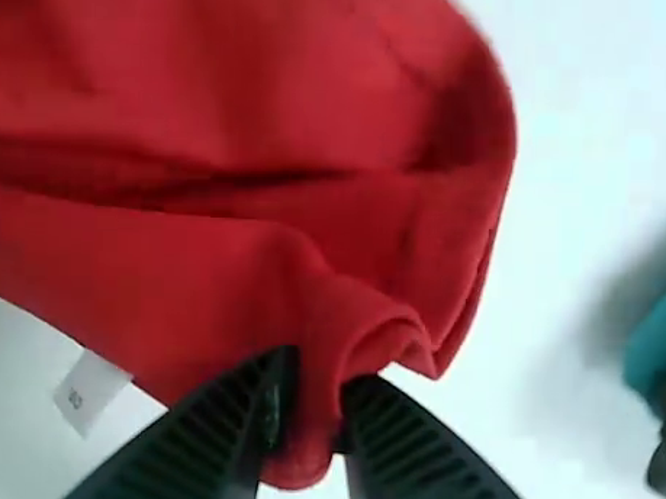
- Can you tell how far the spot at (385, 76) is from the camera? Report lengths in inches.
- 7.1 in.
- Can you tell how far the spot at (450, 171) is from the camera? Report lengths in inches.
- 7.3 in.
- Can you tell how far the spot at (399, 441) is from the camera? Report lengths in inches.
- 4.0 in.
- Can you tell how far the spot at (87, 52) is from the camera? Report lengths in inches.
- 6.9 in.
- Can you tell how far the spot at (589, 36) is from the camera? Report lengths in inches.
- 7.2 in.
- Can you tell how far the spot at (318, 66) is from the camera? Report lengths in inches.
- 7.0 in.
